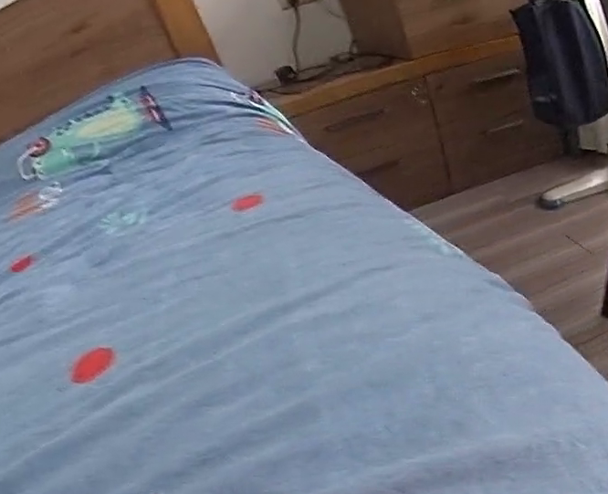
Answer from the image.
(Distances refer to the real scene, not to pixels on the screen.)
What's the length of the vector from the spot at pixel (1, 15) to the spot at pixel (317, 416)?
65.8 inches

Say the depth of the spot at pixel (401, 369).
13.8 inches

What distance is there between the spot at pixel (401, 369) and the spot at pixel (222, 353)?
5.5 inches

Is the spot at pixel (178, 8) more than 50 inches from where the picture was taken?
yes

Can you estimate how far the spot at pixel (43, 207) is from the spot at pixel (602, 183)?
58.9 inches

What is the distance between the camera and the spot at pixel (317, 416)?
12.8 inches

